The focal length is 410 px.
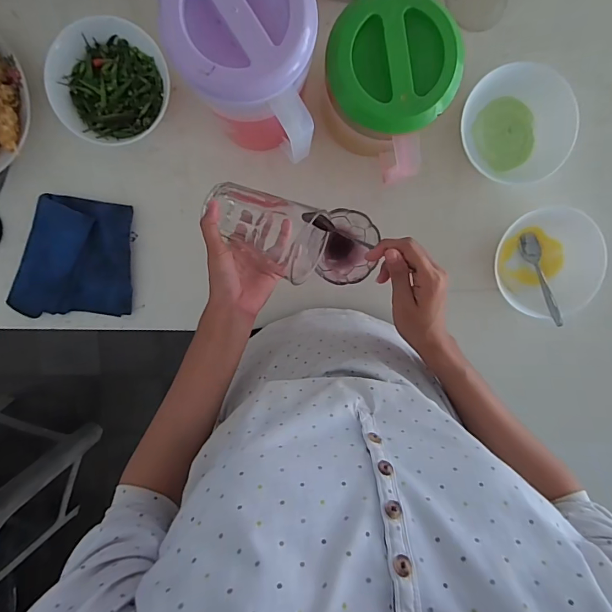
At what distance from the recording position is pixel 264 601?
190 millimetres

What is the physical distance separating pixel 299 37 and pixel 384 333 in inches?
11.59

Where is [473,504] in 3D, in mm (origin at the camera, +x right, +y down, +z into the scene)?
(99, 118, 247)

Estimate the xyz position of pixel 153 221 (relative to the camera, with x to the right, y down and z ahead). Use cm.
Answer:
(-21.0, -11.6, 57.1)

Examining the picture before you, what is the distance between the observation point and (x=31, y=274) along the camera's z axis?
0.562 metres

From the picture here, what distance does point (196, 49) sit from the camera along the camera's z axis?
1.092 ft

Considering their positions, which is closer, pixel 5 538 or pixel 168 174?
pixel 168 174

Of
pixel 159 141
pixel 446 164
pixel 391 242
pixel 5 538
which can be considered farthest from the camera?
pixel 5 538

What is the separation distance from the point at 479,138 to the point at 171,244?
445 mm

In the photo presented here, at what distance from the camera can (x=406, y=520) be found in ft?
0.766

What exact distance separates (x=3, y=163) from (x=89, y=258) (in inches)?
5.96

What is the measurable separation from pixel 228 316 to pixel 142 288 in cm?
23.6

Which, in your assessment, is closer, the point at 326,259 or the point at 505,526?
the point at 505,526

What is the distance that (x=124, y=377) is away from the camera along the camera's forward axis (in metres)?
1.332

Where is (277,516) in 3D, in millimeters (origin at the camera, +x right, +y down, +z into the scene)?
(-16, 115, 226)

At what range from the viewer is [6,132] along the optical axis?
0.497m

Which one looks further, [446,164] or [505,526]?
[446,164]

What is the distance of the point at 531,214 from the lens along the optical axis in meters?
0.523

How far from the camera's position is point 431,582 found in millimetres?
212

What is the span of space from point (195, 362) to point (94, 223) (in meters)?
0.284

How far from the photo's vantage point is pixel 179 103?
0.518 metres

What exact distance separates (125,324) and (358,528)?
0.464 metres

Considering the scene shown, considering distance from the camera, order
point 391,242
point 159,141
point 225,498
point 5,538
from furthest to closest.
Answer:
1. point 5,538
2. point 159,141
3. point 391,242
4. point 225,498
